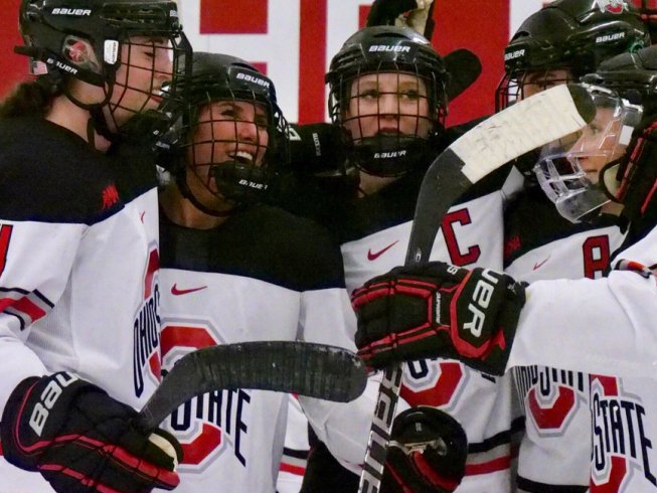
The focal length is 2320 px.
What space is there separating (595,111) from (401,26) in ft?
6.59

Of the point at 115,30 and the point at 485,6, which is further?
the point at 485,6

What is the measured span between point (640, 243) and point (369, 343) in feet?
1.42

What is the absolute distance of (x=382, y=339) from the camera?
3254mm

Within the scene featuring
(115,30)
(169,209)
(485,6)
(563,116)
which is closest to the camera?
(563,116)

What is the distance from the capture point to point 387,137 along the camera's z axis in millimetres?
4636

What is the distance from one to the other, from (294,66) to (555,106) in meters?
3.59

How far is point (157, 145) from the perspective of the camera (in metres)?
4.58

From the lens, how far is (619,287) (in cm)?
323

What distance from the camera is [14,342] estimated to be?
3.45 m

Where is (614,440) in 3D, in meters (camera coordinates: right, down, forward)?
(0.47, 0.32, 3.81)

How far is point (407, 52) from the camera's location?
4714 millimetres

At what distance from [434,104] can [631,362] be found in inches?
63.9

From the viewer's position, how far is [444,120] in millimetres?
4890

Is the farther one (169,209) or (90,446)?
(169,209)

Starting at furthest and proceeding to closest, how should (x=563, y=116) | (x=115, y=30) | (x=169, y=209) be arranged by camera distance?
(x=169, y=209) > (x=115, y=30) > (x=563, y=116)

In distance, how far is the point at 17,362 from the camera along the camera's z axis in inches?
134

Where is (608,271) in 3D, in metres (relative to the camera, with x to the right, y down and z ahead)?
(0.53, 0.05, 4.38)

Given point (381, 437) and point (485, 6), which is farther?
point (485, 6)

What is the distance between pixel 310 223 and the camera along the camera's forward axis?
15.5 feet

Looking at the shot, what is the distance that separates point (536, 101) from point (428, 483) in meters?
1.13

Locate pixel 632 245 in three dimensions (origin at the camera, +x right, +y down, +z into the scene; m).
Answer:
(0.46, 0.00, 3.49)

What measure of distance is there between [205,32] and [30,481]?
3243 millimetres
